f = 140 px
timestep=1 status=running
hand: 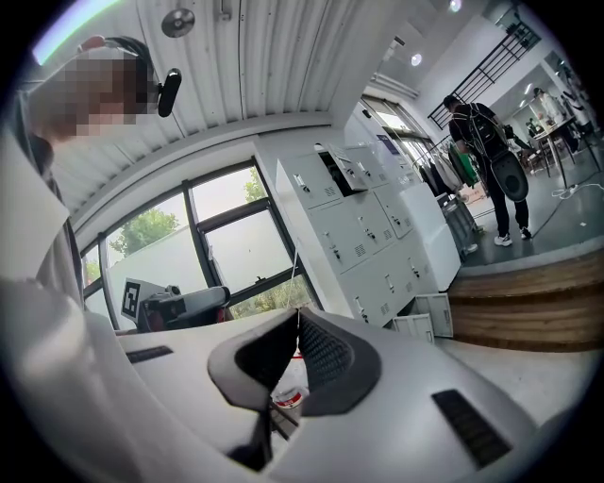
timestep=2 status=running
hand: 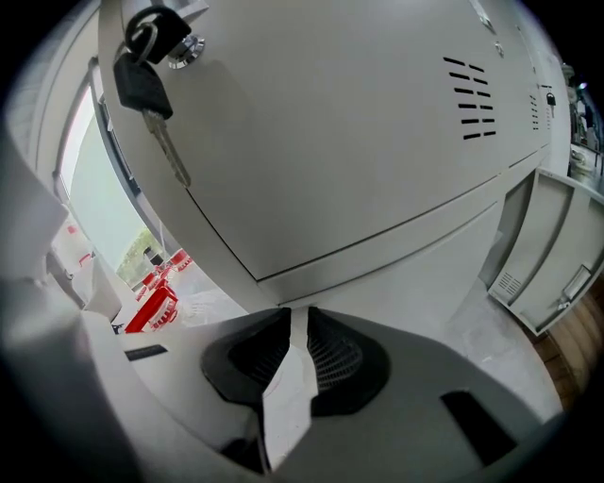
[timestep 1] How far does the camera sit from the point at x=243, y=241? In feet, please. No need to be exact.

About 5 feet

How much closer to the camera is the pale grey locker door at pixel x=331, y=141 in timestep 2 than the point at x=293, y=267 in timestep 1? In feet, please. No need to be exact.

5 feet

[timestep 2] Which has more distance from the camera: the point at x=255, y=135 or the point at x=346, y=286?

The point at x=346, y=286

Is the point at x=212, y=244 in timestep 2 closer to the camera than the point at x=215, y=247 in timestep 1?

Yes

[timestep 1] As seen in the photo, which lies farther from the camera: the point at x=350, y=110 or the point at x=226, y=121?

The point at x=350, y=110

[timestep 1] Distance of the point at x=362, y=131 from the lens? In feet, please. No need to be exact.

About 6 feet

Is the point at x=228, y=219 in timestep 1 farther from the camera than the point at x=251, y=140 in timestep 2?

Yes

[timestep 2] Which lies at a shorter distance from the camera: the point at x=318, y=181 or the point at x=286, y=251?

The point at x=318, y=181

